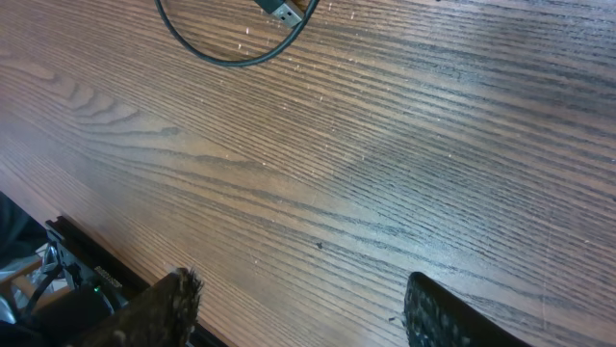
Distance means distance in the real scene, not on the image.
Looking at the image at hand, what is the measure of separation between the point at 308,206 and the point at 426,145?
8.2cm

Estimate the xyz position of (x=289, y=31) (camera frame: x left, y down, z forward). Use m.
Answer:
(0.009, -0.075, 0.167)

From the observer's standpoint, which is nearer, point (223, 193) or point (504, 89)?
point (504, 89)

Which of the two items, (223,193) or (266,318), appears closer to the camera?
(223,193)

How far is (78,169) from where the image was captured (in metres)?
0.354

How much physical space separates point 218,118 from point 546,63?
0.180 meters

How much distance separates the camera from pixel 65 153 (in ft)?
1.175

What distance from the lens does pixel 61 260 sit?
15.46 inches

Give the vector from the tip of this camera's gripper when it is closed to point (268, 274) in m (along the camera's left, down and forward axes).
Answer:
(0.028, 0.043, 0.143)

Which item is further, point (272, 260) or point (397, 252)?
point (272, 260)

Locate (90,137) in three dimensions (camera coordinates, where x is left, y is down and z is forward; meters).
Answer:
(0.218, -0.035, 0.315)

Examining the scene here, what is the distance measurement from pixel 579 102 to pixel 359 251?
124 mm

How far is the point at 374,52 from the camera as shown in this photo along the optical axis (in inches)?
5.81

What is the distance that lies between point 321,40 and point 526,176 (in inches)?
4.47

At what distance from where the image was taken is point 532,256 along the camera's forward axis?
140 millimetres

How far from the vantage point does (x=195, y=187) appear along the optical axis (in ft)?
0.823

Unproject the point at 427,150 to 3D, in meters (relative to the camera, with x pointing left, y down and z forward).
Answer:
(-0.059, -0.010, 0.149)

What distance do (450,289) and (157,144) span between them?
238 millimetres

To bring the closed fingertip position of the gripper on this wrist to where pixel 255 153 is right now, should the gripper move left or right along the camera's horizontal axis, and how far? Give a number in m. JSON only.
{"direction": "left", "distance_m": 0.033}

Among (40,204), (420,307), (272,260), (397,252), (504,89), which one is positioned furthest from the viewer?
(40,204)

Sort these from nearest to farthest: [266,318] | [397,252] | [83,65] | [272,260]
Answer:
1. [397,252]
2. [272,260]
3. [266,318]
4. [83,65]

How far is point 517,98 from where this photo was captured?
12.5 cm

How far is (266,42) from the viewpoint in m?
0.176

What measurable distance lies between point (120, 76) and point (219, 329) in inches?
9.67

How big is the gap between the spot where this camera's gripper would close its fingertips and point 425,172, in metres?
0.090

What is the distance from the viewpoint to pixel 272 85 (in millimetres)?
183

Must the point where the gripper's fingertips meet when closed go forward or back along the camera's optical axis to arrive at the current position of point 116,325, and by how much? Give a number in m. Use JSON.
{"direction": "back", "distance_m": 0.034}
